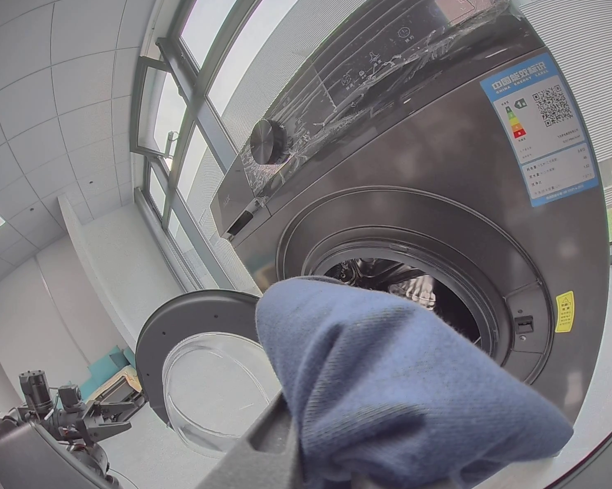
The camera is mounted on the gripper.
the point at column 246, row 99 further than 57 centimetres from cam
Yep.
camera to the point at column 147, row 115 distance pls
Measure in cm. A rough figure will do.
199
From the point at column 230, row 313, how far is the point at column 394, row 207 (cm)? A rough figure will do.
35
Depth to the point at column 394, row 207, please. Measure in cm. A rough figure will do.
21
